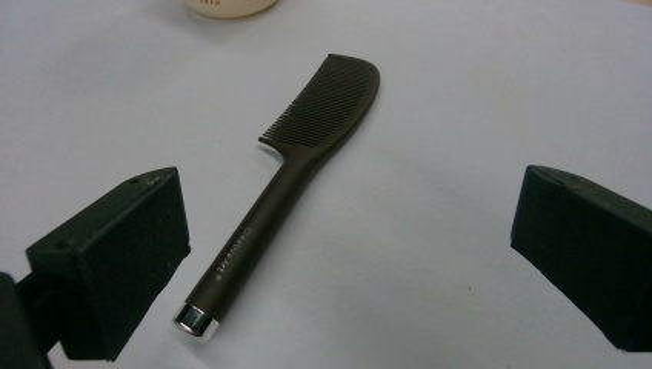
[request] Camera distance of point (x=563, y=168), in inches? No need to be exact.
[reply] 8 inches.
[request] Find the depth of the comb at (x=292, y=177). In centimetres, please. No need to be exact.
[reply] 19 centimetres.
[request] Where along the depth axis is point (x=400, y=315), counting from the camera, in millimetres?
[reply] 158 millimetres.
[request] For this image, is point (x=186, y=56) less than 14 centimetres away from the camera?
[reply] No.
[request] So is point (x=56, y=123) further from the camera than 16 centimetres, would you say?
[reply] Yes.
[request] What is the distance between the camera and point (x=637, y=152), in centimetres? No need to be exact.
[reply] 20 centimetres.
